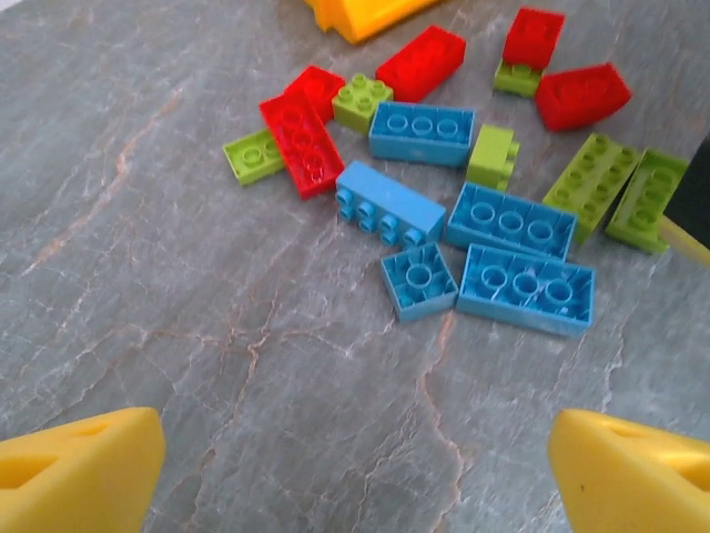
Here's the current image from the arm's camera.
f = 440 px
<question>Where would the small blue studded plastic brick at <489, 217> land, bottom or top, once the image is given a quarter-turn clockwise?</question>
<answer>bottom</answer>
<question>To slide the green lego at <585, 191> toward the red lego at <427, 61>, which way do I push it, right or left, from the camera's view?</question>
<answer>left</answer>
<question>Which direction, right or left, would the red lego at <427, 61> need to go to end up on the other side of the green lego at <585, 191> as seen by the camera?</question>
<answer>right</answer>
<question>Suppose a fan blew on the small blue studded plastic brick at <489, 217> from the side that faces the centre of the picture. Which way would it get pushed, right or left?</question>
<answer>right</answer>
